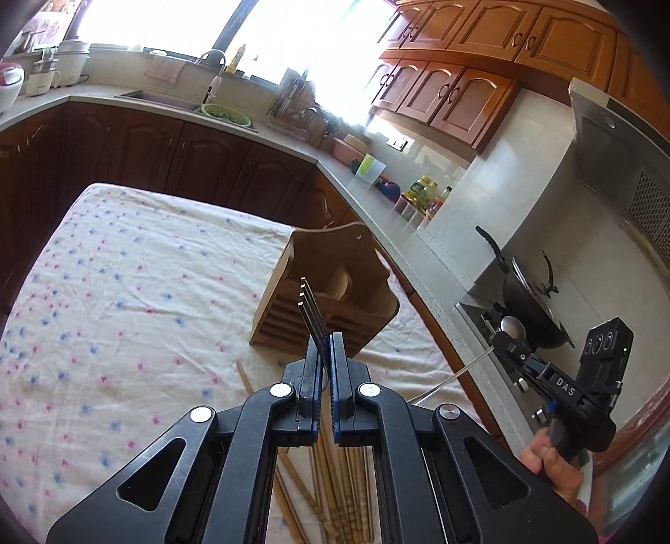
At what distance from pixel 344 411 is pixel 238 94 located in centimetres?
179.1

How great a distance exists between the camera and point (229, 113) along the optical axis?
1.16 m

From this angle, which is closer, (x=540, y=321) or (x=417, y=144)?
(x=540, y=321)

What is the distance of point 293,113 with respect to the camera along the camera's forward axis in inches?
53.34

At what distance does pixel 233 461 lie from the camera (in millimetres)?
46

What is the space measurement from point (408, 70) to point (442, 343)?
155.0 cm

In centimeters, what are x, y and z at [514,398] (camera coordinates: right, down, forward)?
(45.8, 29.4, 43.8)

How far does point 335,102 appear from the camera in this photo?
1.69m

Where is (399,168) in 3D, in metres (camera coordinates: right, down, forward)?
(0.499, -0.686, 1.522)

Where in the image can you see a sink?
(159, 98)

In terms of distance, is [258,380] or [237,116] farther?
[237,116]

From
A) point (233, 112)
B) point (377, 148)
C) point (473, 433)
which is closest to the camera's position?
point (473, 433)

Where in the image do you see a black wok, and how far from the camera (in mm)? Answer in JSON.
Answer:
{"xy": [532, 302], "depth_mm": 517}

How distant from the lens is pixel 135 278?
0.29 m

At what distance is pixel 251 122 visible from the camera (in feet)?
4.10

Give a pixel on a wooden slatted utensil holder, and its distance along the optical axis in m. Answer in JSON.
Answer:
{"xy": [331, 293], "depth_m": 0.307}

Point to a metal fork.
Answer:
(311, 312)

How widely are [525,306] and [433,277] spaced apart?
30.1 centimetres

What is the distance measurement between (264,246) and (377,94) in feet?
4.93

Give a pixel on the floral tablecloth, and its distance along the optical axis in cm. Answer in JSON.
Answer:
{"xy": [126, 302], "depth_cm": 25.4}

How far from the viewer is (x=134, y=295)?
0.27 m

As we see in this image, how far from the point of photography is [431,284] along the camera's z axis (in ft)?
2.23
